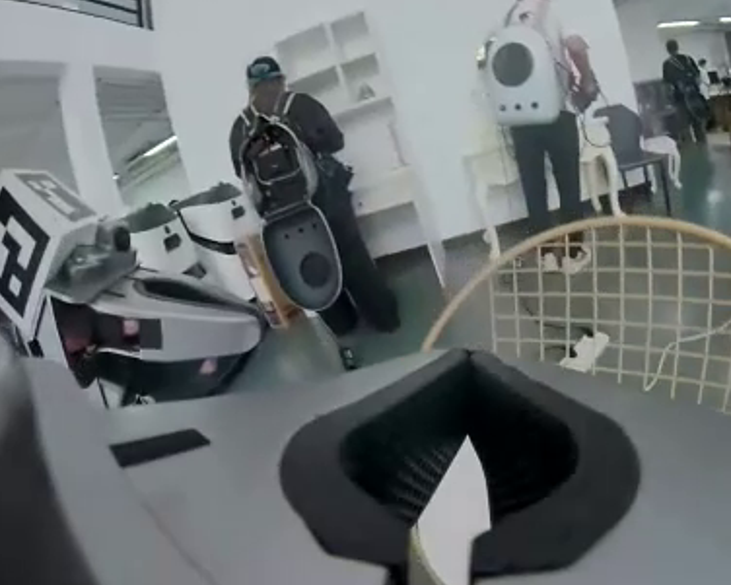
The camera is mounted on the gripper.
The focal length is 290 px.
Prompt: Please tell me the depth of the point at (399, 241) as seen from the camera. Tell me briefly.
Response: The camera is 2.34 metres from the point at (399, 241).

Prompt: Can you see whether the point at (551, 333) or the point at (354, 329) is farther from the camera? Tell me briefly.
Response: the point at (354, 329)

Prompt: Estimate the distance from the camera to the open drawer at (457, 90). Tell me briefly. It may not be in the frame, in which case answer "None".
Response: None

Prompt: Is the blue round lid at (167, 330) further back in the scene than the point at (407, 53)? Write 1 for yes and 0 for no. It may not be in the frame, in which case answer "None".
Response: None

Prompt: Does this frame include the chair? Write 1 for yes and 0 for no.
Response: 1

